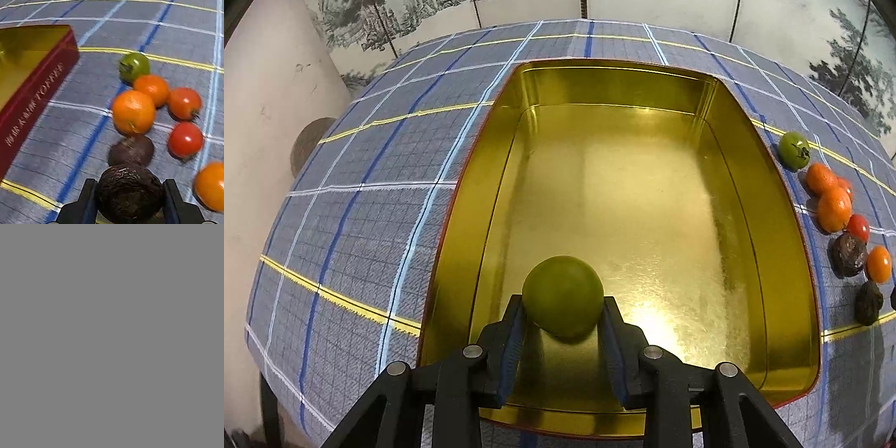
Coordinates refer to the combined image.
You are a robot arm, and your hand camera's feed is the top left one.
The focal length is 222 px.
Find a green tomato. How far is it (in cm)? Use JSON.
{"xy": [134, 66], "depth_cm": 23.3}
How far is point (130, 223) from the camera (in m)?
0.108
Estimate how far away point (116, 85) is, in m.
0.259
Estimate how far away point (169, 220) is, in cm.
9.3
